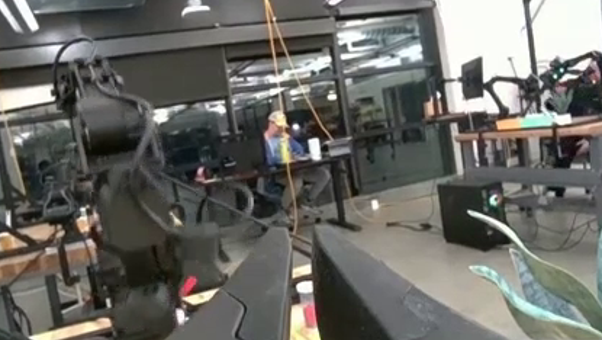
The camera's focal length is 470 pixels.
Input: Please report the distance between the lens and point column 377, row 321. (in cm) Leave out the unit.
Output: 6.7
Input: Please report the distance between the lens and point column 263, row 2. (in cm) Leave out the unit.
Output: 528.5
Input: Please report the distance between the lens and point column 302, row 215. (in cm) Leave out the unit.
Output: 523.4
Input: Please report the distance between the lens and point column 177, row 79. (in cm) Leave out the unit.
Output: 496.1
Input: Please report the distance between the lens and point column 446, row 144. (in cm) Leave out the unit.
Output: 589.3
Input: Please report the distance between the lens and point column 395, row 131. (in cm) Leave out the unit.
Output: 573.6
